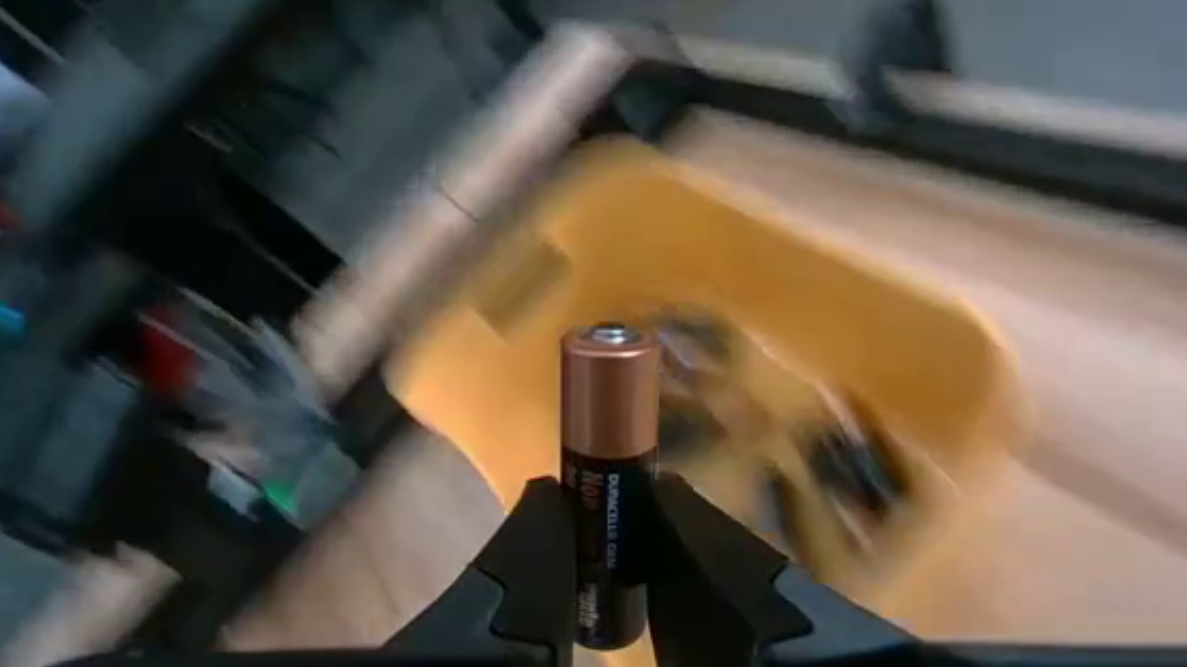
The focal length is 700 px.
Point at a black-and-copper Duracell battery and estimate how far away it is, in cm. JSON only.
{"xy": [608, 350], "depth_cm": 9.2}
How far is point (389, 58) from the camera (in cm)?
314.8
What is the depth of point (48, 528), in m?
0.30
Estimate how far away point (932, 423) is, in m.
0.23
